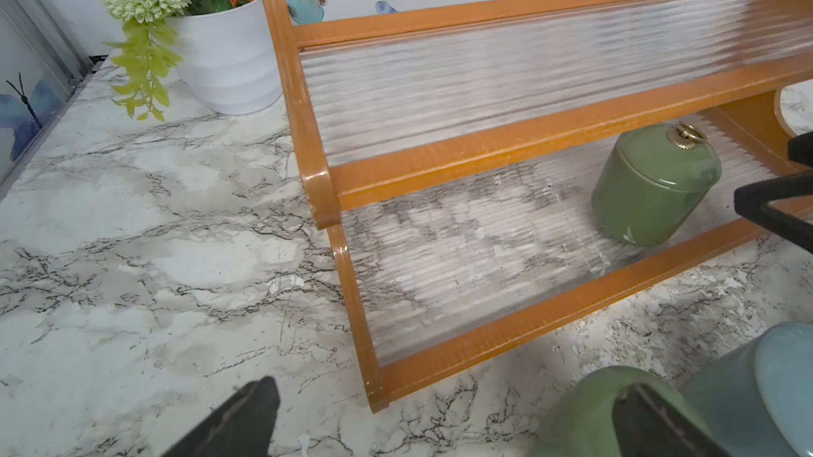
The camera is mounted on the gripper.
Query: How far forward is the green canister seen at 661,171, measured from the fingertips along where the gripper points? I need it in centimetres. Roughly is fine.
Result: Approximately 17 cm
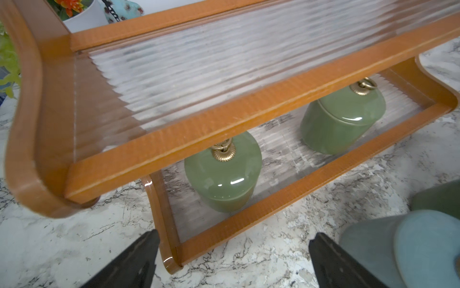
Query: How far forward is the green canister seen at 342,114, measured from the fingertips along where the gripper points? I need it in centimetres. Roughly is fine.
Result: Approximately 11 cm
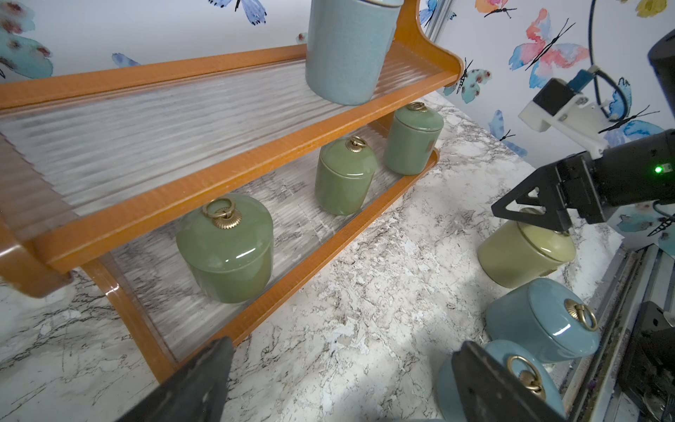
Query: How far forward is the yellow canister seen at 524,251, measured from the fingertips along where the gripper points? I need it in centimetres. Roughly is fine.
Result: Approximately 19 cm
